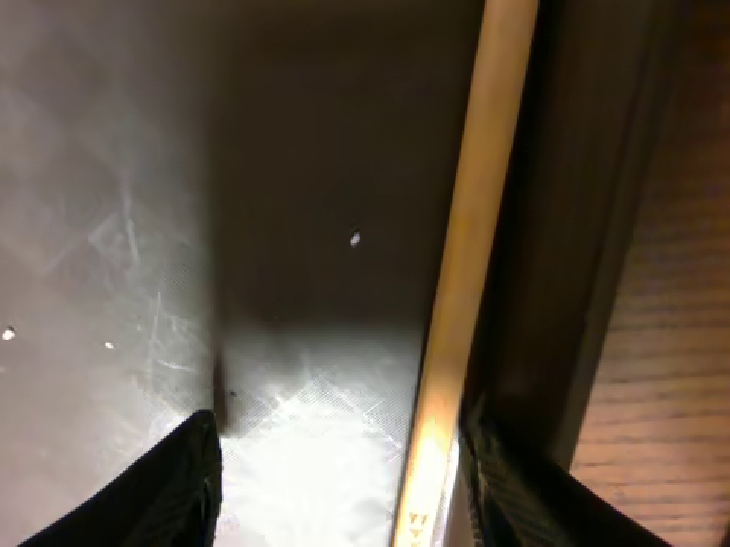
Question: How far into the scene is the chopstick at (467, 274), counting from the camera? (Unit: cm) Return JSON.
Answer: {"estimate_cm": 8.9}

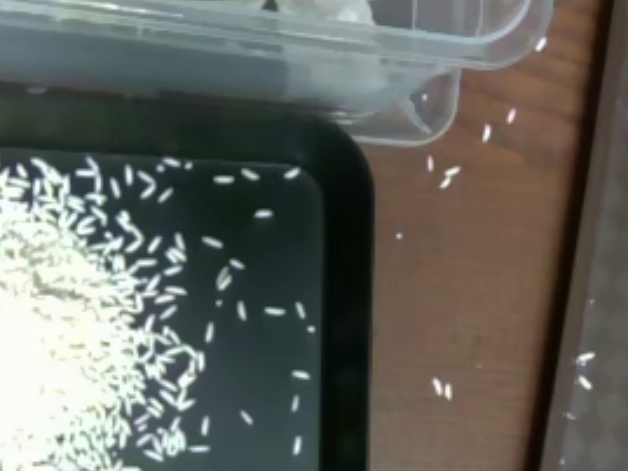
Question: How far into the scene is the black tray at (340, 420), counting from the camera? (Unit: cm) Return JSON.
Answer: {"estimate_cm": 28.0}

